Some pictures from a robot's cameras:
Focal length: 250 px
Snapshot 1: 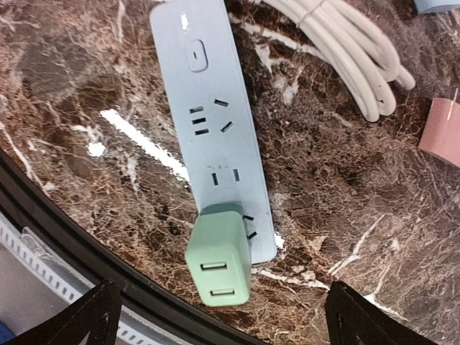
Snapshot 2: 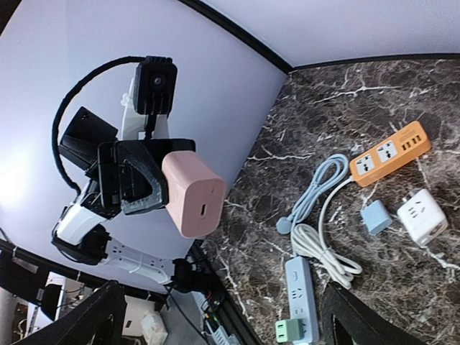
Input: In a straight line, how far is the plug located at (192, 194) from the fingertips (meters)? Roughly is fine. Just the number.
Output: 0.06
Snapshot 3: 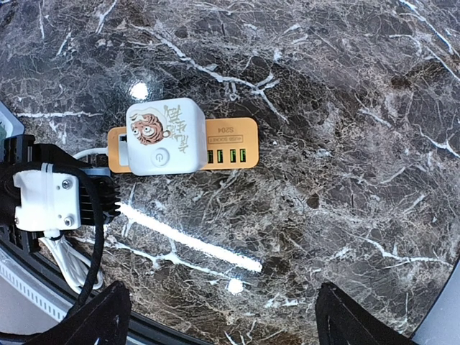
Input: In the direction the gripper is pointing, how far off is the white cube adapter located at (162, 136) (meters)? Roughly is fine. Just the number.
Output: 0.11
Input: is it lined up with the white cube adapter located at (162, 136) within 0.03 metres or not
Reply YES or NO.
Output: NO
